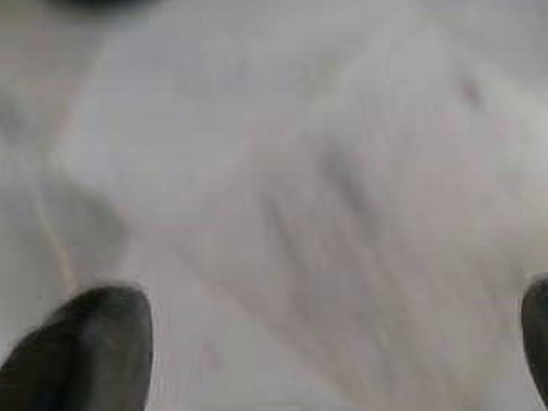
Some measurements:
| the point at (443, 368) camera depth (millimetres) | 683 |
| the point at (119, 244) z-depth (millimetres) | 721 |
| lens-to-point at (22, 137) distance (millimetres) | 781 |
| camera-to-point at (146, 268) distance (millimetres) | 711 |
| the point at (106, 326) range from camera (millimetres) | 78 |
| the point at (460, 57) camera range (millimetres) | 784 |
